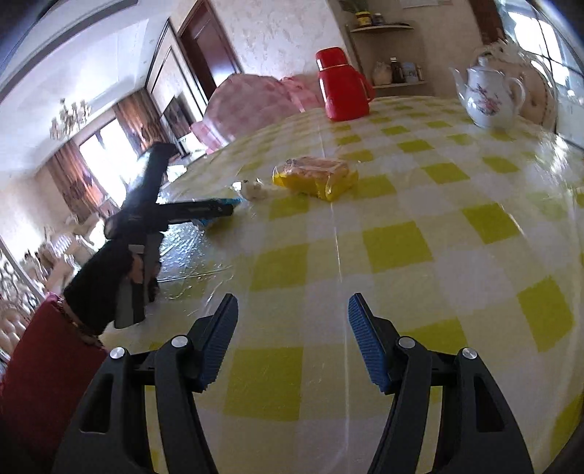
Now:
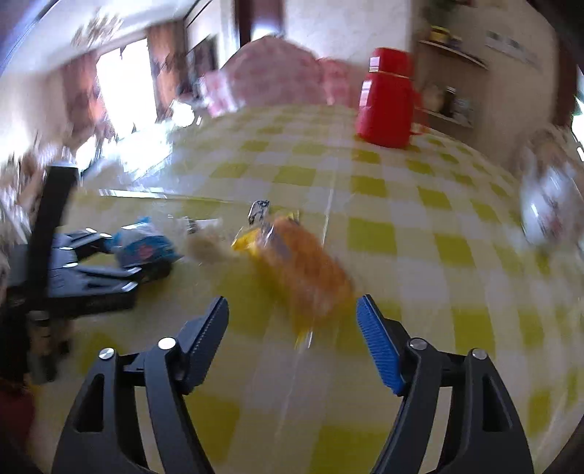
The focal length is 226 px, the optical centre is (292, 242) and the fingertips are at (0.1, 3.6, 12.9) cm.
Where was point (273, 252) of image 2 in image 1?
[296, 166]
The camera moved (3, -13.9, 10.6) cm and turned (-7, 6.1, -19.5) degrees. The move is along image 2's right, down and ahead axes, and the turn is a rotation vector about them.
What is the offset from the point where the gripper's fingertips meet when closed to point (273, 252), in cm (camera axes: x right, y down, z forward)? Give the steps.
Match in image 1: (296, 166)
Lens distortion: small
Without the rotation = (296, 166) rotated by (7, -6.1, 19.5) degrees = (303, 136)
Shift in y = 136 − 252 = -116 px
Pixels from centre = 136 − 242 = -106 px
Depth = (focal length × move down − pixels from centre × move ahead) ÷ shift = (226 × (-13.9) − (-106) × 10.6) ÷ (-116) = (-3141.4 − (-1123.6)) ÷ (-116) = -2017.8 ÷ (-116) = 17.4 cm
Right of the camera = (x − centre x) × depth ÷ focal length = (273 − 292) × 17.4 ÷ 226 = -1.5 cm
Down from the camera = (y − centre y) × depth ÷ focal length = (252 − 242) × 17.4 ÷ 226 = 0.8 cm
Offset = (right, down, depth) − fingertips = (-1.5, 0.8, 17.4) − (0.1, 3.6, 12.9) = (-1.6, -2.8, 4.5) cm
Is that point where the fingertips would close? no
